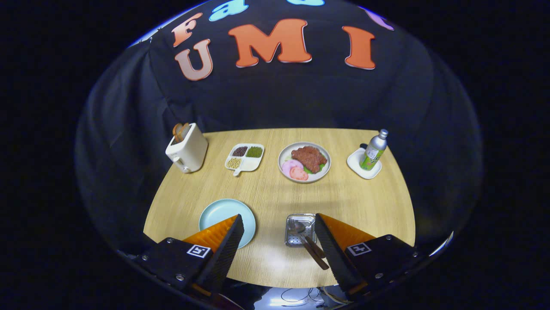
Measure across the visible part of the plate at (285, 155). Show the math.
True size ≈ 19.9 cm
Opposite edges: (278, 162), (330, 162)
Size in the image = 330 - 278 = 52 px
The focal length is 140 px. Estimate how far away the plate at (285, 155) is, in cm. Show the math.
Distance = focal length · true size / size in the image = 140 · 19.9 / 52 = 53.6 cm
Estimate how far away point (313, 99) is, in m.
0.640
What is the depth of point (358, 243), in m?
0.072
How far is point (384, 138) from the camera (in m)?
0.337
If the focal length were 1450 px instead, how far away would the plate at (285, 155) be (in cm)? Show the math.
Distance = focal length · true size / size in the image = 1450 · 19.9 / 52 = 554.9 cm
